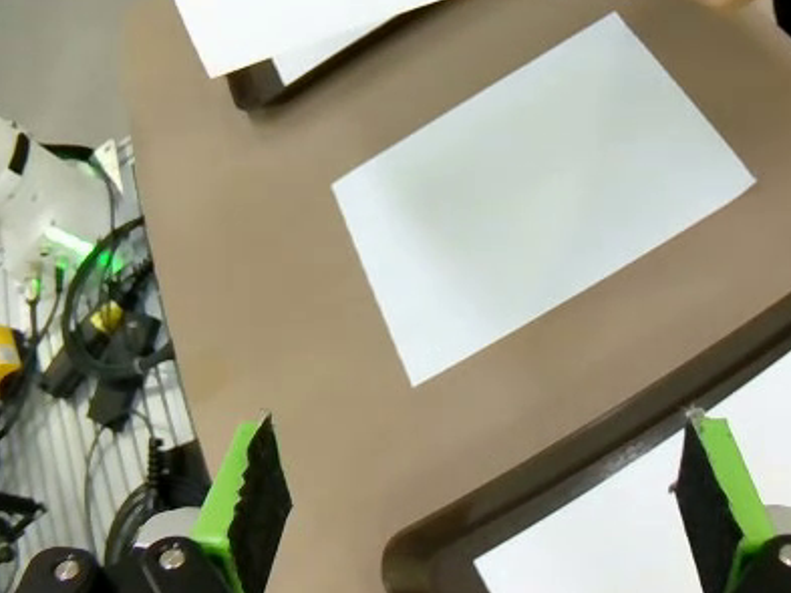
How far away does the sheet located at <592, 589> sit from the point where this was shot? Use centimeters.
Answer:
41.7
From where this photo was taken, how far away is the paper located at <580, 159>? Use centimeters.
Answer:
56.5
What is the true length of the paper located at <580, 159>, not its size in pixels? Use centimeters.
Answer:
29.6
